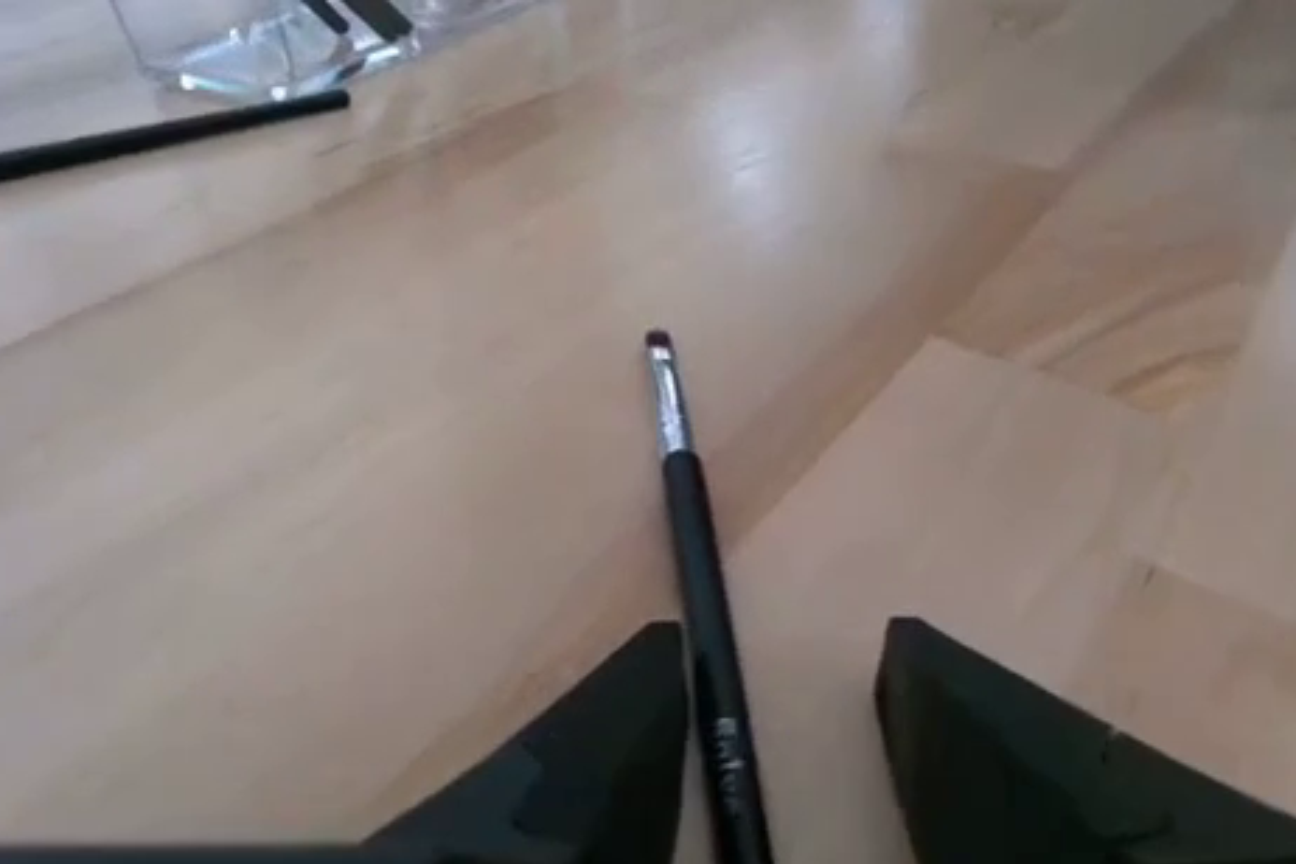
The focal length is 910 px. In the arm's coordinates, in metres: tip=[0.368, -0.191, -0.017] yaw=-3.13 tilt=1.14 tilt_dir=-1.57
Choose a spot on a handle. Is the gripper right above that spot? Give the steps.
Handle: pixel (722, 756)
Going straight down, the gripper lands at: (789, 690)
Offset right in the image ≈ -0.008 m
Offset up in the image ≈ -0.012 m
Image right, in the arm's axes = (cos(yaw), sin(yaw)) = (cos(-3.13), sin(-3.13)) = (-1.000, -0.012)
Image up, in the arm's axes = (-sin(yaw), cos(yaw)) = (0.012, -1.000)
Move = offset right × image right + offset up × image up = -0.008 × (-1.000, -0.012) + (-0.012) × (0.012, -1.000) = (0.008, 0.012) m
Target = tip + move = (0.368, -0.191) + (0.008, 0.012) = (0.376, -0.179) m
Length of the move = √(0.008² + 0.012²) = 0.014 m
Lined up (within 0.02 m)? 0.014 < 0.02, so yes
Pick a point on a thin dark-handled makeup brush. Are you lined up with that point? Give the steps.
Thin dark-handled makeup brush: pixel (699, 562)
Going straight down, the gripper lands at: (789, 690)
Offset right in the image ≈ -0.011 m
Offset up in the image ≈ 0.016 m
Image right, in the arm's axes = (cos(yaw), sin(yaw)) = (cos(-3.13), sin(-3.13)) = (-1.000, -0.012)
Image up, in the arm's axes = (-sin(yaw), cos(yaw)) = (0.012, -1.000)
Move = offset right × image right + offset up × image up = -0.011 × (-1.000, -0.012) + 0.016 × (0.012, -1.000) = (0.011, -0.016) m
Target = tip + move = (0.368, -0.191) + (0.011, -0.016) = (0.379, -0.207) m
Length of the move = √(0.011² + (-0.016)²) = 0.019 m
Lined up (within 0.02 m)? 0.019 < 0.02, so yes
